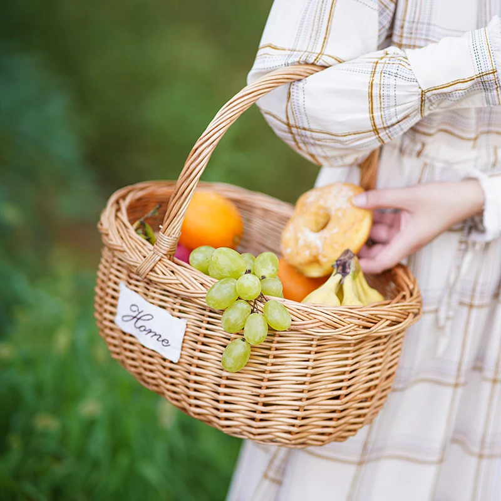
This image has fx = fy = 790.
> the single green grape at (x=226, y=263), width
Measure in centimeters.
3.0
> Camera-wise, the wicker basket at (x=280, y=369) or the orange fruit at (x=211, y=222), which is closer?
wicker basket
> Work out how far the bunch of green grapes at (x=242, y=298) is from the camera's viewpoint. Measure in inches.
30.5
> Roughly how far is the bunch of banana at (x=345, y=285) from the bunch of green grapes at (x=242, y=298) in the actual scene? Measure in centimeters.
14.5
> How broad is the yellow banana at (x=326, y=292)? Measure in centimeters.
2.8
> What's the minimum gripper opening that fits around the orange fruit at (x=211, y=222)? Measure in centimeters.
7.3
